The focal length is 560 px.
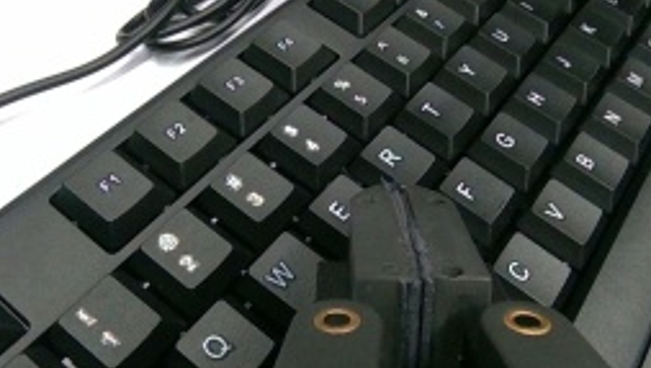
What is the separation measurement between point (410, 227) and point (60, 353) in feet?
0.220

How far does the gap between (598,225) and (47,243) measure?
0.118 m

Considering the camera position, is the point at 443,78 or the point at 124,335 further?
the point at 443,78

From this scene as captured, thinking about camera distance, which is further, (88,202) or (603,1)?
(603,1)

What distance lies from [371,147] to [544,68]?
59 millimetres

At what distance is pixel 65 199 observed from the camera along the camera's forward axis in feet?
0.379

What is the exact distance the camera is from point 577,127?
14.7cm

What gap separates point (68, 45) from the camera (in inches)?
6.51

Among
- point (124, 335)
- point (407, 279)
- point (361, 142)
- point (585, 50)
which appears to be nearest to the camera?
point (407, 279)

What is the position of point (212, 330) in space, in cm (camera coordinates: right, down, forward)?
(-2.1, 2.7, 10.2)

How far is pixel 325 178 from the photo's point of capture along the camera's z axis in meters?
0.126

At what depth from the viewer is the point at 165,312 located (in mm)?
105

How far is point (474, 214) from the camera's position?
12.2cm

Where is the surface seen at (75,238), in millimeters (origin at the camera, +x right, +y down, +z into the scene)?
(-50, 11, 112)

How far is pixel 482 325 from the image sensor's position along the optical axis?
66 mm

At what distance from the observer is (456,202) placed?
0.123m

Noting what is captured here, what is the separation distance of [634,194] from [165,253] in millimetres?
109

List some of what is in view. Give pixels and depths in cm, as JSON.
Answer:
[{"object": "keyboard", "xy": [523, 81], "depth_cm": 14.7}]
